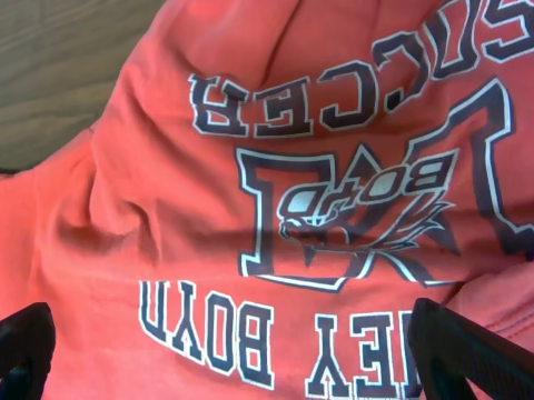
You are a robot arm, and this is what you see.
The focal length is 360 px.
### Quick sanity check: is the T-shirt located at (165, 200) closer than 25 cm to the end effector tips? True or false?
true

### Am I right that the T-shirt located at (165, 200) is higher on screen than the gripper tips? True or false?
true

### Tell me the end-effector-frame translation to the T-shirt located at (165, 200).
left 3.9 cm, down 2.1 cm and forward 12.7 cm

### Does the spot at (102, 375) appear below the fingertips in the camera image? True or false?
true

